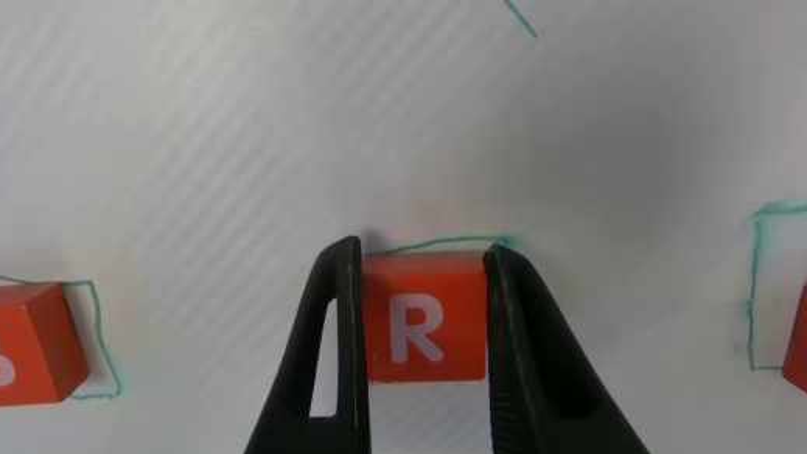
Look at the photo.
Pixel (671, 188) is 0 inches above the table.
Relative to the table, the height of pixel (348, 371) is 2 inches.
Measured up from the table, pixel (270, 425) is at 2 inches.
